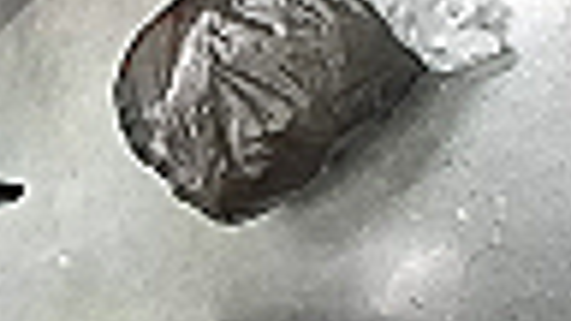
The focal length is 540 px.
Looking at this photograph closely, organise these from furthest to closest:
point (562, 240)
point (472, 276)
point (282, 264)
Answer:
point (282, 264) → point (472, 276) → point (562, 240)

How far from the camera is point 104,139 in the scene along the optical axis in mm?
1036

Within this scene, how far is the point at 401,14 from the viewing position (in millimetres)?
534

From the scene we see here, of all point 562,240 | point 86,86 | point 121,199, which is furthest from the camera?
point 86,86

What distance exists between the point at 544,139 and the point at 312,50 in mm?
253

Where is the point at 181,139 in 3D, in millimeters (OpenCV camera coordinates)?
(-102, -21, 550)

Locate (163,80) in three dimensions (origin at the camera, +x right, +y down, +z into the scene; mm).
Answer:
(-120, -81, 549)

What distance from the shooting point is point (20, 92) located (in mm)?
1260

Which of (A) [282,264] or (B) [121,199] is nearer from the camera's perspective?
(A) [282,264]

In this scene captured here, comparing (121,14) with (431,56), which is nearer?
(431,56)

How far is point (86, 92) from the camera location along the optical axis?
1.081 m

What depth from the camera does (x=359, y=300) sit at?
2.177 feet

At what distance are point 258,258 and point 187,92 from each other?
0.320 meters

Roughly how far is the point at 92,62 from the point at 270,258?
569mm

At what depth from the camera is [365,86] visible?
0.528 meters

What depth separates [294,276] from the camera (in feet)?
2.400

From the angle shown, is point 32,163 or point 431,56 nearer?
point 431,56

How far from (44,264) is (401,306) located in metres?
0.820

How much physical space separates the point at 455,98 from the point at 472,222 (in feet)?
0.459

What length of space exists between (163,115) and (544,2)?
406mm

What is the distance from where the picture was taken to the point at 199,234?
0.859 m

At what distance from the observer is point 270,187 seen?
587mm

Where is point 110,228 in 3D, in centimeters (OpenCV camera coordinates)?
(-31.0, 12.1, 101.5)
